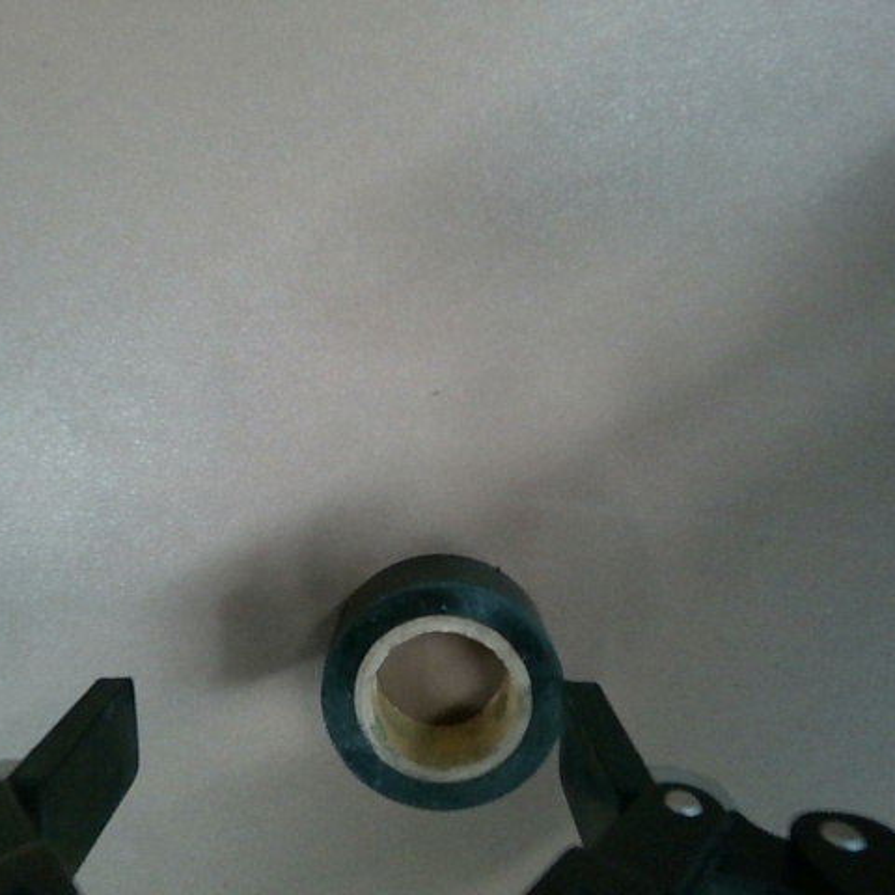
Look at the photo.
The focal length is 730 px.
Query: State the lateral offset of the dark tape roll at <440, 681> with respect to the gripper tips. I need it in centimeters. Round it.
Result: Right by 2 centimeters.
